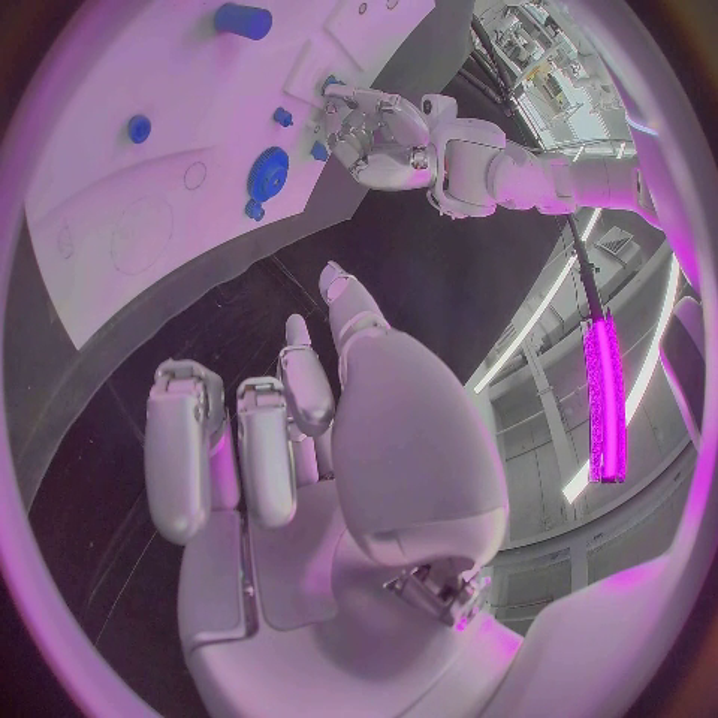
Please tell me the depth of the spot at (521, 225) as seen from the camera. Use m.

0.838m from the camera.

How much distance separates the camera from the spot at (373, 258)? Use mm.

Depth: 948mm.

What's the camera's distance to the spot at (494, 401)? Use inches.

About 99.4in.

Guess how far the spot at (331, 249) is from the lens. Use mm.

Estimated at 923mm.

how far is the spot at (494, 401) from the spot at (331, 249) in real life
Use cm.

That's roughly 288.2cm.

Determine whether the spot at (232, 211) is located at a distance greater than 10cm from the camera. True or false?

True.

